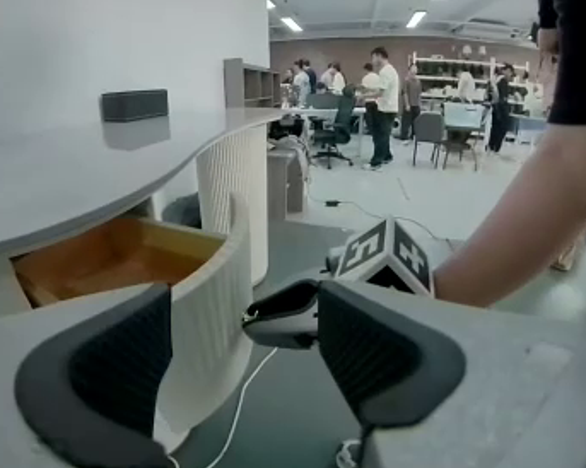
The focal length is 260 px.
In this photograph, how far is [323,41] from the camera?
4.400 m

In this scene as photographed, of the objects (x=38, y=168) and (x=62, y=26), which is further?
(x=62, y=26)

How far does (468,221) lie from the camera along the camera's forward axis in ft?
8.003

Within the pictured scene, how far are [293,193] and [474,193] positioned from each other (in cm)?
232.3

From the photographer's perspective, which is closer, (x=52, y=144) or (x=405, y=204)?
(x=52, y=144)

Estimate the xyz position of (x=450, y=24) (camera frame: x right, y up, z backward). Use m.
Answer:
(3.833, 4.375, -4.231)

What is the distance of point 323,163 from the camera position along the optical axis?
393.8 cm

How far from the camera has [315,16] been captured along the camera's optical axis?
3.901 metres

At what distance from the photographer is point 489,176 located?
3.470 m

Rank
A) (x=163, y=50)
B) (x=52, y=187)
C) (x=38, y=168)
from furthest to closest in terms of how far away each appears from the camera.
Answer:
(x=163, y=50), (x=38, y=168), (x=52, y=187)

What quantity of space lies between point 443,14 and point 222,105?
6.188 meters

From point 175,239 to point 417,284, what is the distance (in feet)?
1.186

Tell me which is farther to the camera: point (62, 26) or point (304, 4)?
point (304, 4)

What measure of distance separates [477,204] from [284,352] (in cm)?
287.4

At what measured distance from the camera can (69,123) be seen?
56.1 centimetres

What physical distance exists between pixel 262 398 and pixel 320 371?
209 mm

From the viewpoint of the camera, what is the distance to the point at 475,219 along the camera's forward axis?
2.462 meters

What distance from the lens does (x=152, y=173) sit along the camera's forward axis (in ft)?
0.825

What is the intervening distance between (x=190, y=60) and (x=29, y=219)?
1296 mm

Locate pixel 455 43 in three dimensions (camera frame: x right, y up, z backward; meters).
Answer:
(3.940, 3.992, -4.442)

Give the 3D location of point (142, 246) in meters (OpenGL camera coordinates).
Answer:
(-0.273, -0.035, -0.434)

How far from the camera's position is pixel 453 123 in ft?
11.948

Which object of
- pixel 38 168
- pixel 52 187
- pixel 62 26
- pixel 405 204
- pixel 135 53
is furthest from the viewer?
pixel 405 204
